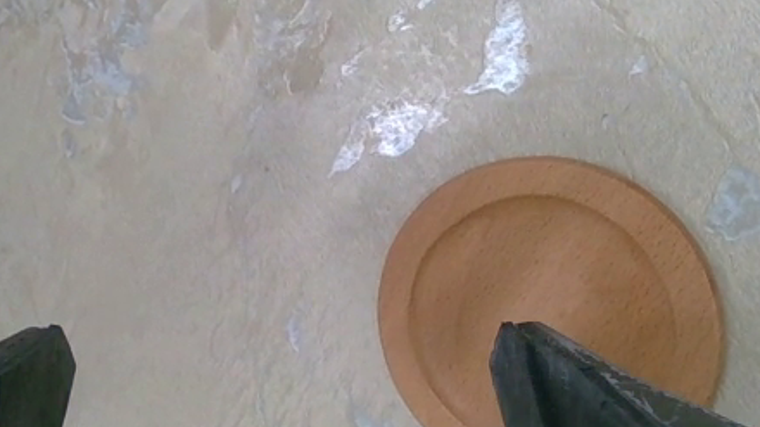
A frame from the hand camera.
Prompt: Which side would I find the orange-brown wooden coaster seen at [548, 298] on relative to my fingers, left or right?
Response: Right

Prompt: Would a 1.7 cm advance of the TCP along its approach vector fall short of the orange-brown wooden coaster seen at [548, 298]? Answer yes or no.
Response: Yes

